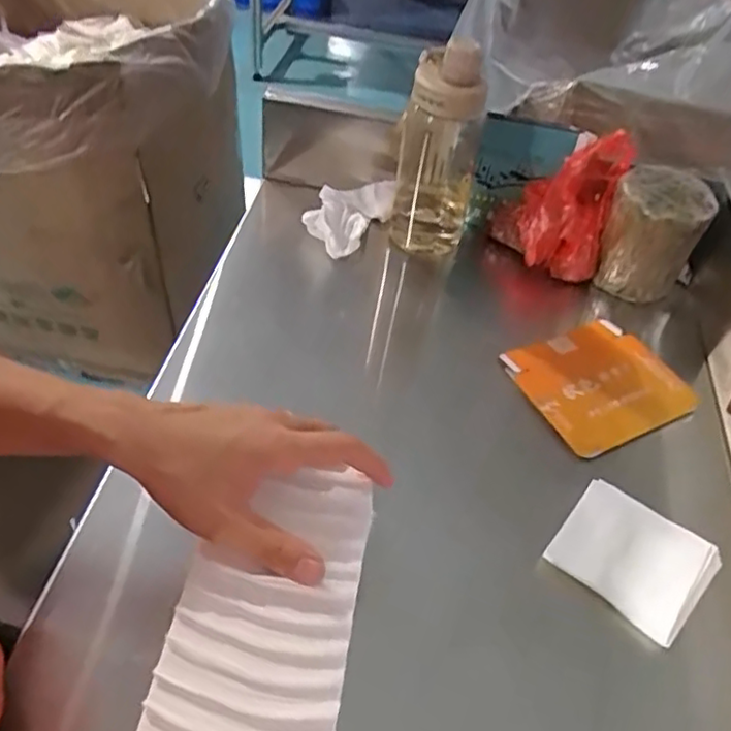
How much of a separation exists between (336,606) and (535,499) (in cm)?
23.0

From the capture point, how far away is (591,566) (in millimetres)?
493

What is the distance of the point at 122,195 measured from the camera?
1195 mm

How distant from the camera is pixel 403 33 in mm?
2479

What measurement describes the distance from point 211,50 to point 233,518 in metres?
1.231

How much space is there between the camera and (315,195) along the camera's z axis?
0.772m

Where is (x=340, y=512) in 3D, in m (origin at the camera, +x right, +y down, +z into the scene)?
(-0.015, 0.090, 0.408)

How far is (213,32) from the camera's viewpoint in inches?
52.43

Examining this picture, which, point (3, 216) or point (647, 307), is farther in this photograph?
point (3, 216)

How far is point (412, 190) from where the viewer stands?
716 mm

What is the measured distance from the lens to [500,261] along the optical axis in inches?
30.61

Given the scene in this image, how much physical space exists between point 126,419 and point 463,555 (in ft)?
0.935

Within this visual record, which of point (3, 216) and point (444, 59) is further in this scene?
point (3, 216)

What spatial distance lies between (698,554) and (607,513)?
6.8cm

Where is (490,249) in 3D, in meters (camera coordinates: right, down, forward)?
(0.146, -0.135, 0.778)

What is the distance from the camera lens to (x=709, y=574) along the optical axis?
49.1cm

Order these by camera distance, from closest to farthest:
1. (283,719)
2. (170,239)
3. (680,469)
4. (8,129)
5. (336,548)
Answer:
(283,719), (336,548), (680,469), (8,129), (170,239)

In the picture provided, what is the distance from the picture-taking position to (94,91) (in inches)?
43.40

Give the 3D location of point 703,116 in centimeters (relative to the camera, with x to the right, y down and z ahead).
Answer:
(35.0, -25.8, 69.3)

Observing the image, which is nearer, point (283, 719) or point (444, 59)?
point (283, 719)

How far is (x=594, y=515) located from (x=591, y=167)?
1.330 ft

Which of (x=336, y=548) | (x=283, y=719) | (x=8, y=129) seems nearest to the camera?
(x=283, y=719)

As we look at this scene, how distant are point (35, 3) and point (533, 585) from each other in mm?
1688
